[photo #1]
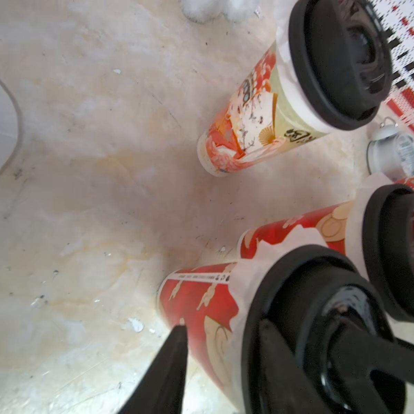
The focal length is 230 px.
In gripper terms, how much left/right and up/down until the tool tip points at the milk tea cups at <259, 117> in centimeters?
3.0cm to the right and 6.2cm up
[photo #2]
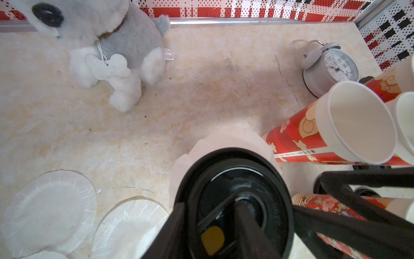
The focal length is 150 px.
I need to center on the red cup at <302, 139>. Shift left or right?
right
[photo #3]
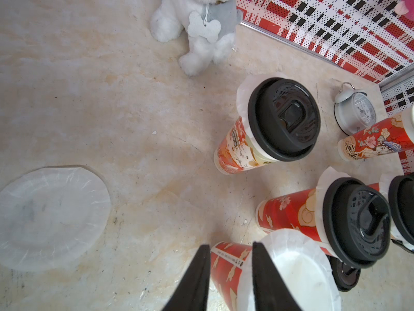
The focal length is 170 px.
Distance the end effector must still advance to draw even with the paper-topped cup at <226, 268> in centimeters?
about 5.8cm
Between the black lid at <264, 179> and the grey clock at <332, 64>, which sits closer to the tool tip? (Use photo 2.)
the black lid
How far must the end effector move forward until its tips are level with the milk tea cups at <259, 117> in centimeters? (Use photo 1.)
about 12.9cm
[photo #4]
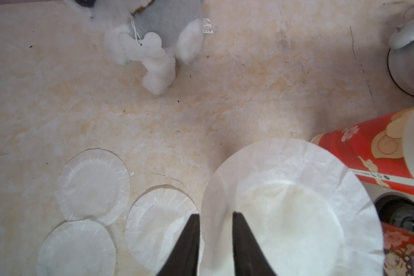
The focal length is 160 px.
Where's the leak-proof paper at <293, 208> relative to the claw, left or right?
right
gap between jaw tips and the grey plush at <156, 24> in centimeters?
about 20.6cm
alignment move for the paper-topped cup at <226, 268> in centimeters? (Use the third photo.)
0.4cm to the left and 10.9cm down
